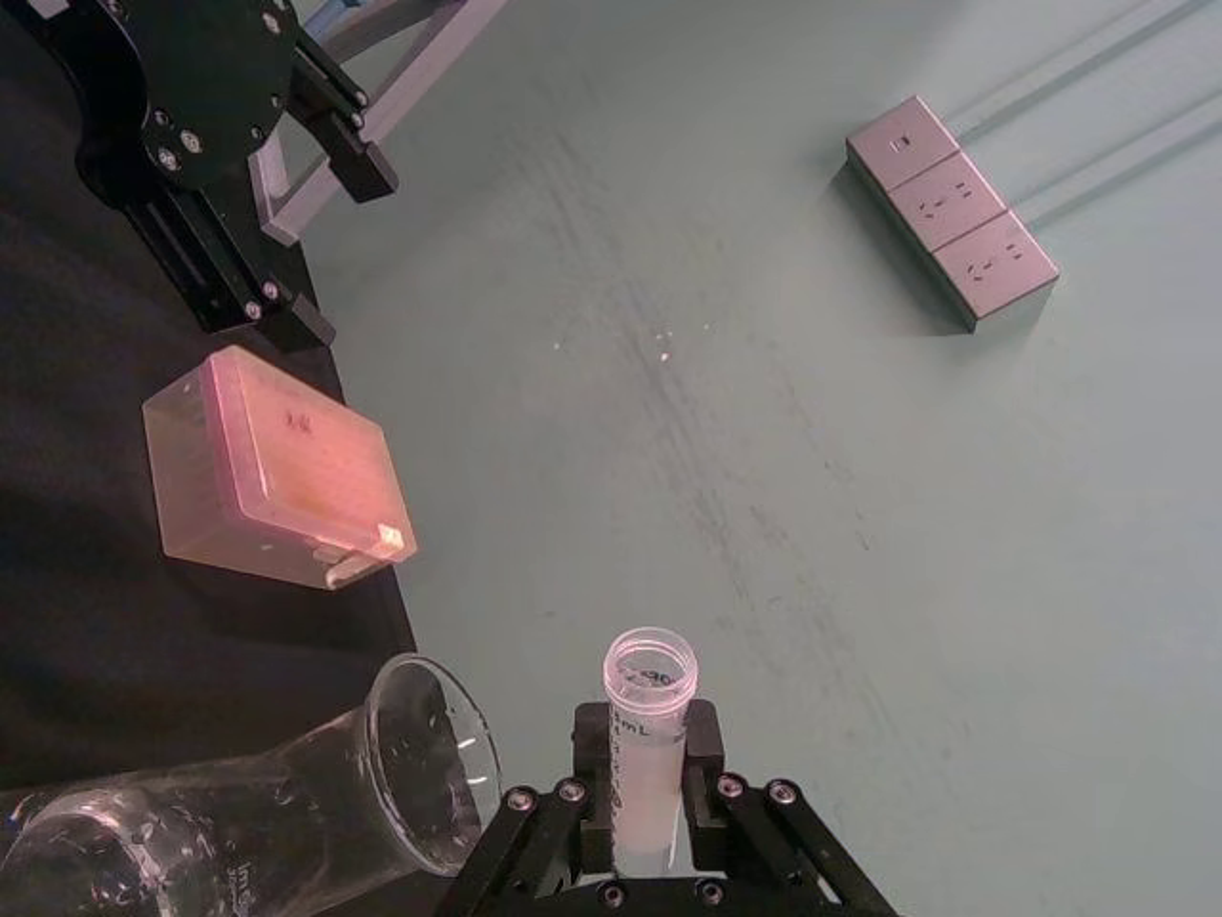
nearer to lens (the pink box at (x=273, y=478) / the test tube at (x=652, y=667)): test tube
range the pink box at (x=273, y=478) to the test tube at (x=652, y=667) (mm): 226
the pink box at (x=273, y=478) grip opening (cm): 12
